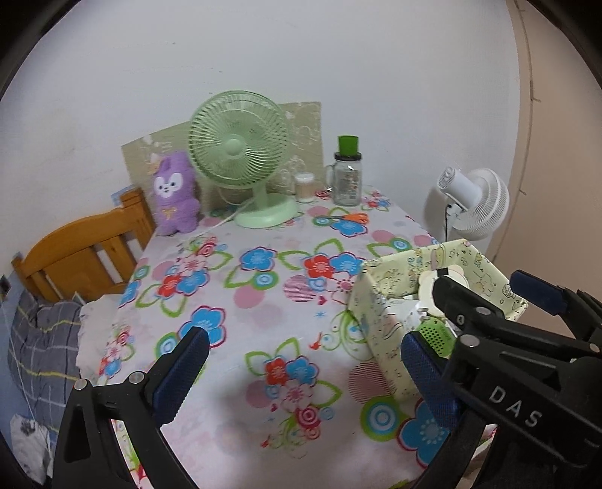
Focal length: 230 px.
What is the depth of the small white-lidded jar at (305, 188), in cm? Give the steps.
Actual span ≈ 8.6 cm
Endpoints: (305, 172), (305, 202)
Apparent span = 202 − 172 = 30 px
Depth = focal length × actual span / apparent span = 230 × 8.6 / 30 = 65.9 cm
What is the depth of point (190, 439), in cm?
19.4
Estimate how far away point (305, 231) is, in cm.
52.7
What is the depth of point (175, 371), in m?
0.074
